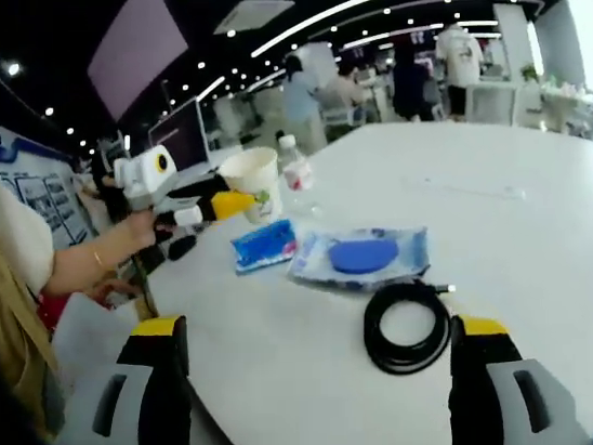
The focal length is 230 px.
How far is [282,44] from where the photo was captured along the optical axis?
13.209 feet

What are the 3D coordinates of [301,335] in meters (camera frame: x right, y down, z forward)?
(0.004, 0.144, 0.269)

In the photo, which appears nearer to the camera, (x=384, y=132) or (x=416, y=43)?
(x=384, y=132)

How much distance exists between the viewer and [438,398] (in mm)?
138

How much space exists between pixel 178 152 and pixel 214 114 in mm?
4634

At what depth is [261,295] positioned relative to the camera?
35.7 centimetres

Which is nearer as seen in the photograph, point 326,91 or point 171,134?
point 171,134

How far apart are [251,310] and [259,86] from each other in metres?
5.413

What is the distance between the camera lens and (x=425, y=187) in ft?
1.445

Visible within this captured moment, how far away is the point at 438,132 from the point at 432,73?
6.103 ft

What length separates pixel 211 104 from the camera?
14.642 feet

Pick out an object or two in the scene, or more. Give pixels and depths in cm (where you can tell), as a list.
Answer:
- blue disc (361,256): 32.9 cm
- small blue packet (264,245): 43.7 cm
- coiled black cable (407,326)

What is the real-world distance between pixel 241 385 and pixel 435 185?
20.16 inches

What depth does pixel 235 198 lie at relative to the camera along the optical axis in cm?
25.2

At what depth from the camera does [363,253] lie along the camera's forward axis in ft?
1.094

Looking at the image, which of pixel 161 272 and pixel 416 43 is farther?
pixel 416 43

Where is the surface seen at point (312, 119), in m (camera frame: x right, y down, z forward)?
(0.194, -1.398, 2.905)

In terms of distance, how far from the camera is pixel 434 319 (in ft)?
0.699
